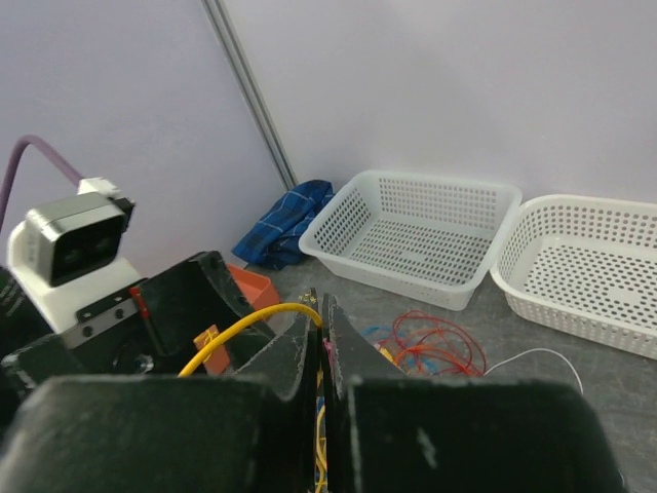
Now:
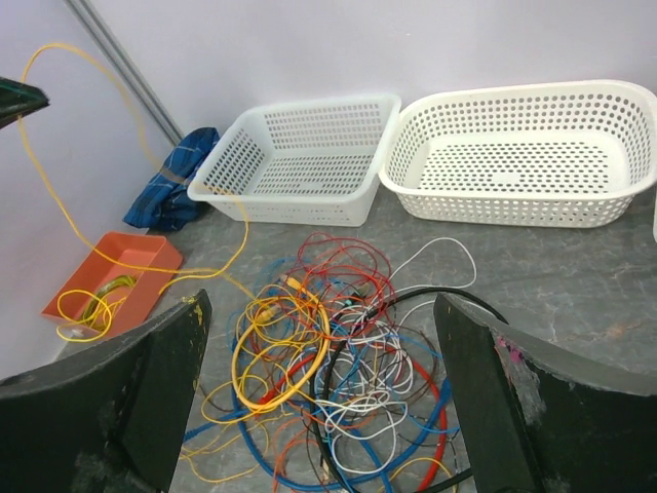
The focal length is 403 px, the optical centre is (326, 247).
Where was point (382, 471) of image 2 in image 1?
out of view
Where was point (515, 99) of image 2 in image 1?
[648, 216]
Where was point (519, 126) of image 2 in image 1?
[647, 243]
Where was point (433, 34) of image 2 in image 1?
[570, 141]
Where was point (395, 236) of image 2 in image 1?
[494, 331]
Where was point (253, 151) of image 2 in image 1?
[361, 210]
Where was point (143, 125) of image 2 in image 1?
[264, 166]
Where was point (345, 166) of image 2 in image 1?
[450, 244]
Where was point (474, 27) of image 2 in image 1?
[616, 142]
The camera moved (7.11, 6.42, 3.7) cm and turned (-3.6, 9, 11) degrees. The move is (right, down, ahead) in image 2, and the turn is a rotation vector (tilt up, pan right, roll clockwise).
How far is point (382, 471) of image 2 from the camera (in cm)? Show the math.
Match in image 1: out of view, so can't triangulate
Estimated depth ≈ 41.5 cm
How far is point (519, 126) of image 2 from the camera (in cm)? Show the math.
Match in image 1: (647, 243)
Lens distortion: small
Without the rotation = (647, 243) rotated by (3.6, -9, -11) degrees = (548, 170)
Disparity in y = 170 - 126 = 44 px
Pixels from centre = 170 - 247 = -77 px
Depth = (focal length * move down - pixels from centre * move ahead) / disparity = (403 * 6.42 - (-77) * 3.7) / 44 = (2587.26 - (-284.9)) / 44 = 2872.16 / 44 = 65.3 cm
